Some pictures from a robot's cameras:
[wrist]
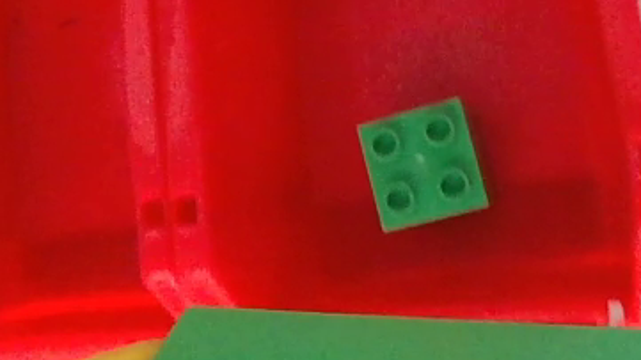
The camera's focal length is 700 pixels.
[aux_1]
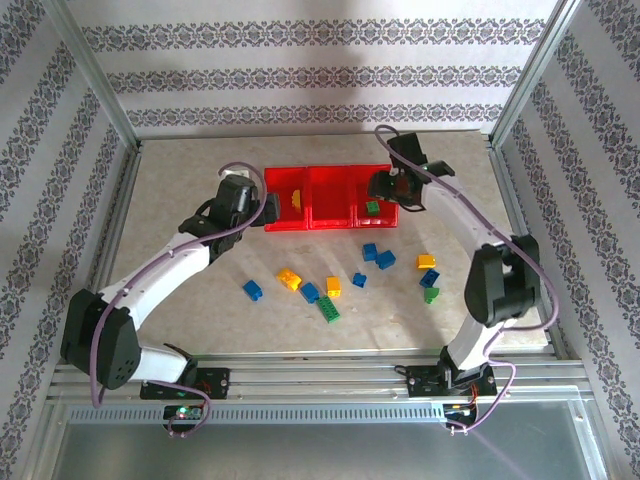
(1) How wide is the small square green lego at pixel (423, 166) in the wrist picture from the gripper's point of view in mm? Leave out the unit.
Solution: 31
